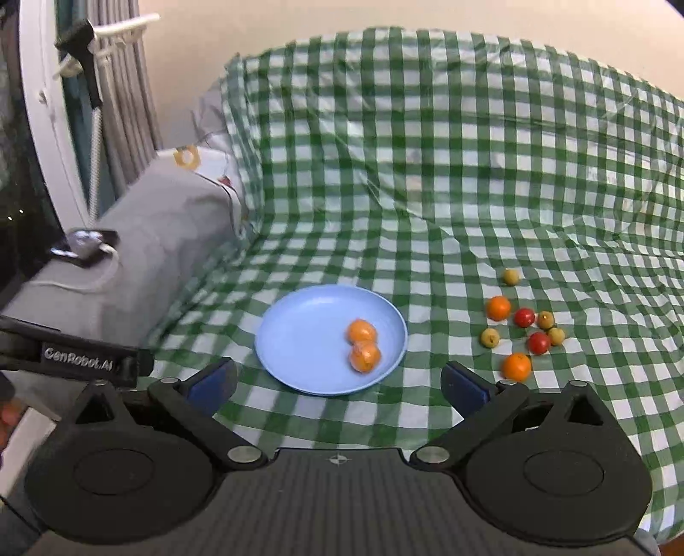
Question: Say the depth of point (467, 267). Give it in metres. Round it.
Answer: Roughly 0.53 metres from the viewpoint.

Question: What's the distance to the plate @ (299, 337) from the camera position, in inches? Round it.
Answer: The camera is 17 inches from the plate @ (299, 337).

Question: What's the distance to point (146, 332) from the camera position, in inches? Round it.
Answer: Looks like 16 inches.

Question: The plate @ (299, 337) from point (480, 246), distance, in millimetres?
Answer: 383 millimetres

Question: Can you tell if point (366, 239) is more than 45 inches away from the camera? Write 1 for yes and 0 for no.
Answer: 0

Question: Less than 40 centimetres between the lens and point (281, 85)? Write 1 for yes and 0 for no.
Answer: 0

